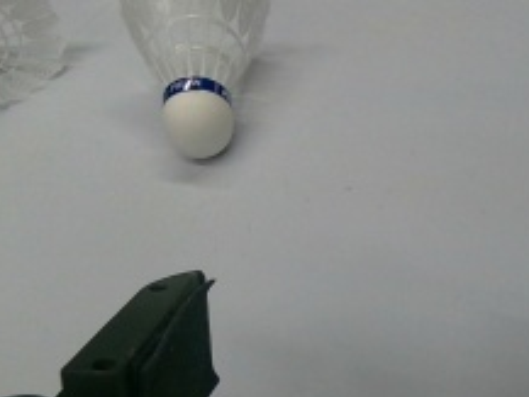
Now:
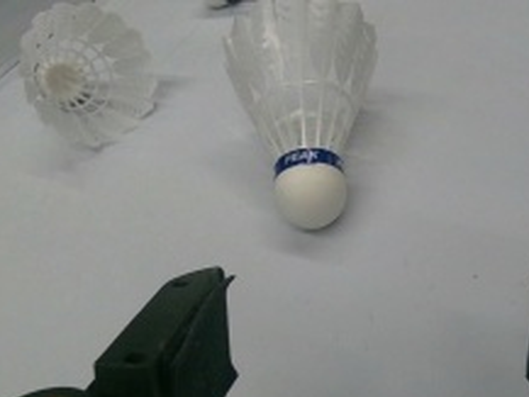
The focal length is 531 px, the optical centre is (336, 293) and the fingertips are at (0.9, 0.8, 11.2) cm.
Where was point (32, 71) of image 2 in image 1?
out of view
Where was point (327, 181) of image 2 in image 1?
[213, 108]
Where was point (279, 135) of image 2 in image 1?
[166, 67]
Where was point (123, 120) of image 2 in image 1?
[31, 81]
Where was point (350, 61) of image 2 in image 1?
[236, 1]
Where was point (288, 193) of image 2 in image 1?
[174, 118]
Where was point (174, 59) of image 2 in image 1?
[89, 27]
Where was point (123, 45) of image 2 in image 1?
[30, 7]
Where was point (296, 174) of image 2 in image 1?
[180, 100]
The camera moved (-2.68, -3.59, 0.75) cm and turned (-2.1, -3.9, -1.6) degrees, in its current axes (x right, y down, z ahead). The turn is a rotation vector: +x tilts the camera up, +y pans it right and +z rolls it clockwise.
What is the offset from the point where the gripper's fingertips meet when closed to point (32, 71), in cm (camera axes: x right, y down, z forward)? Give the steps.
Same point in image 1: out of view, so can't triangulate
Depth by eye ≈ 26.0 cm
Right of the camera ≈ -15.0 cm
Down from the camera ≈ -11.0 cm
Offset = (right, down, depth) − fingertips = (-15.0, -11.0, 26.0) − (0.9, 0.8, 11.2) = (-15.9, -11.8, 14.8) cm
Between the fingers? no
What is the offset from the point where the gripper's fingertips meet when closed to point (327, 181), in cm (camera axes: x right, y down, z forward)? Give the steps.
Same point in image 1: (213, 108)
Lens distortion: small
Corrected for the turn = (213, 108) rotated by (2.1, 3.9, 1.6) degrees = (255, 86)
Shift in y = 86 − 181 = -95 px
Pixels from centre = 86 − 293 = -207 px
Depth = (focal length × move down − pixels from centre × move ahead) ÷ shift = (531 × (-3.59) − (-207) × 0.75) ÷ (-95) = (-1906.29 − (-155.25)) ÷ (-95) = -1751.04 ÷ (-95) = 18.4 cm
Right of the camera = (x − centre x) × depth ÷ focal length = (327 − 336) × 18.4 ÷ 531 = -0.3 cm
Down from the camera = (y − centre y) × depth ÷ focal length = (181 − 293) × 18.4 ÷ 531 = -3.9 cm
Offset = (right, down, depth) − fingertips = (-0.3, -3.9, 18.4) − (0.9, 0.8, 11.2) = (-1.2, -4.7, 7.2) cm
Between the fingers? no
